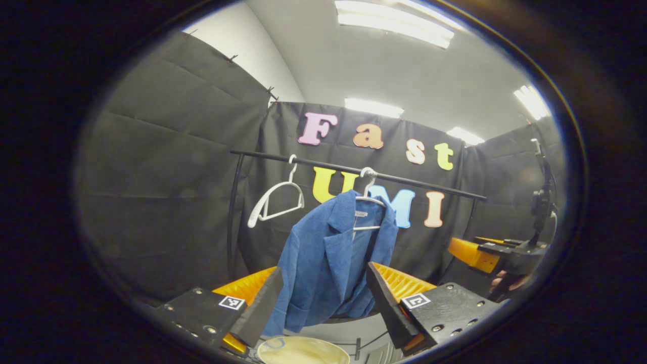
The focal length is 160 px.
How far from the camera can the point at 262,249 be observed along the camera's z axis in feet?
3.41

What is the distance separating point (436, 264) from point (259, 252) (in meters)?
1.45

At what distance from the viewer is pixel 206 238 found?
765 mm

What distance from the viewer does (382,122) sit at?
1.16 meters

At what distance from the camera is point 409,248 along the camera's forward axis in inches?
37.53

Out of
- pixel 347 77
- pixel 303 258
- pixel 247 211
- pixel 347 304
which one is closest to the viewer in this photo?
pixel 303 258

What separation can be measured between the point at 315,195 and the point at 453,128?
10.756 ft

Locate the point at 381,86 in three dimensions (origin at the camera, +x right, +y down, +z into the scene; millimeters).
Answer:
(1005, -1892, 2136)

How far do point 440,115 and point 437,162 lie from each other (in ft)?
7.20

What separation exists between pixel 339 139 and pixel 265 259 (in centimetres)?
117.4

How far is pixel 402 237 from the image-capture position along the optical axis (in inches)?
37.94

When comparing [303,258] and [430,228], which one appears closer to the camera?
[303,258]

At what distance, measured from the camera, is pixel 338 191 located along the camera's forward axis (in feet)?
3.65

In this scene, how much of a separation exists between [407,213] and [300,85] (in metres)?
3.14

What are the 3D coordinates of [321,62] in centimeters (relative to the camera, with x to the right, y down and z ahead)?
(-1.8, -220.9, 186.0)

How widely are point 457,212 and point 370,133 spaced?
0.96 meters

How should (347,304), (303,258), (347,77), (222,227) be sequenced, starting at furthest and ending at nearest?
1. (347,77)
2. (222,227)
3. (347,304)
4. (303,258)

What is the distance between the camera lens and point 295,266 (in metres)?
0.34

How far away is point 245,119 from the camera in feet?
3.41

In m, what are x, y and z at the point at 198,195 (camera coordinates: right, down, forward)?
(-0.723, 0.071, 0.732)

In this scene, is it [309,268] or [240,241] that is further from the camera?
[240,241]

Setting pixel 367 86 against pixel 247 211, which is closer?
pixel 247 211

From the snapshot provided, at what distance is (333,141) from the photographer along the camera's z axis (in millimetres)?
1192
